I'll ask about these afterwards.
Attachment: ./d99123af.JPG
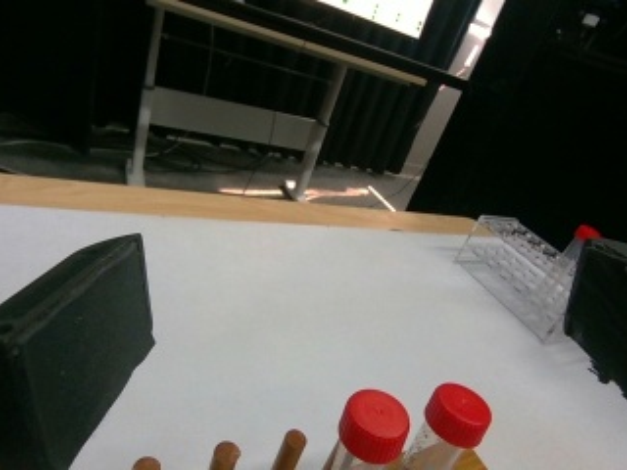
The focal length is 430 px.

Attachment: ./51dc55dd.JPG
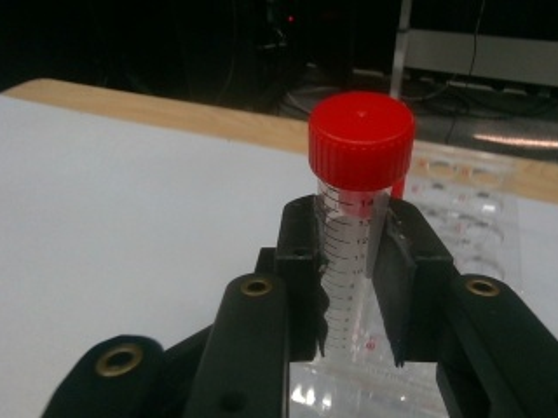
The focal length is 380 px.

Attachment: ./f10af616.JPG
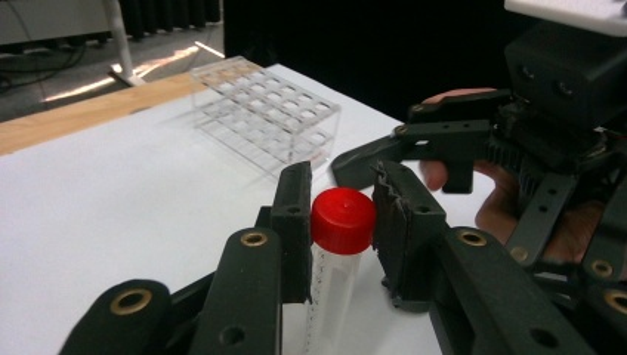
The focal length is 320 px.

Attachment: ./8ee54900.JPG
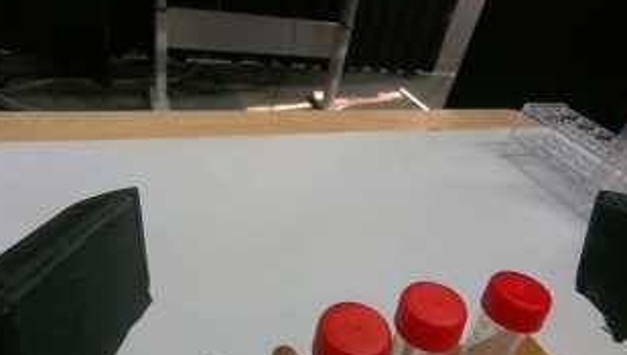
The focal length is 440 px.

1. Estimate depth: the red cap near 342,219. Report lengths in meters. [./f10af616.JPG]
0.086 m
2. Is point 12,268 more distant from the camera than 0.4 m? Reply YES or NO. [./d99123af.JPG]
NO
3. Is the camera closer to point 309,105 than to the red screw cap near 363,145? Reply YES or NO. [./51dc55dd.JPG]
NO
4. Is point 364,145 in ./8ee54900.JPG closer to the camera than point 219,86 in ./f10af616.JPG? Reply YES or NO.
NO
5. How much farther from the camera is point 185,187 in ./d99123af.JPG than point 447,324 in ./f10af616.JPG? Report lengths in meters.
1.755 m
